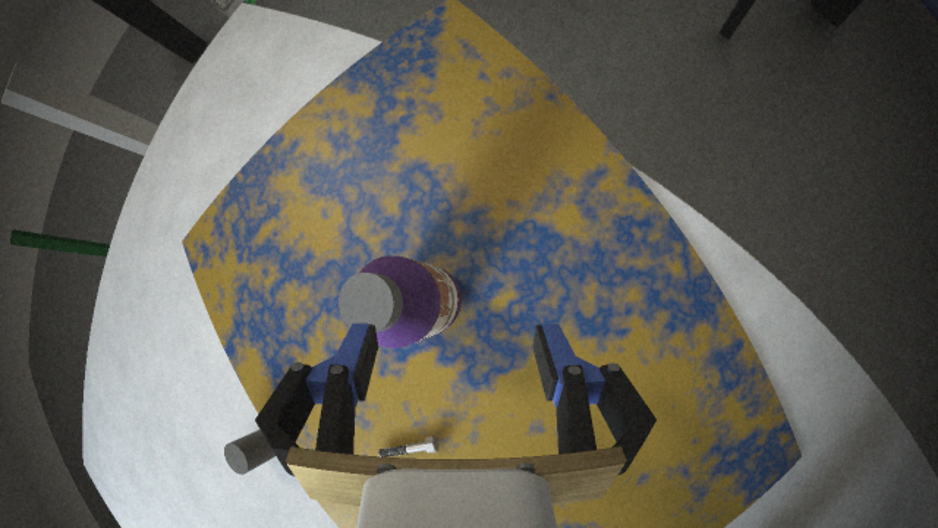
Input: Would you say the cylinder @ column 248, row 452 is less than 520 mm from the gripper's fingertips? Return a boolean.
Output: true
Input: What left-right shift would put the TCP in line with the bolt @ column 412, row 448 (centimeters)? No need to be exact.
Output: left by 4 cm
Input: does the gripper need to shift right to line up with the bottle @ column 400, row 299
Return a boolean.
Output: false
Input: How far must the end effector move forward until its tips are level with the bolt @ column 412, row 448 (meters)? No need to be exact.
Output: 0.05 m
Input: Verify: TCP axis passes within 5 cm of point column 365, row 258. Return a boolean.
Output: false
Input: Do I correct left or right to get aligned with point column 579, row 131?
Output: right
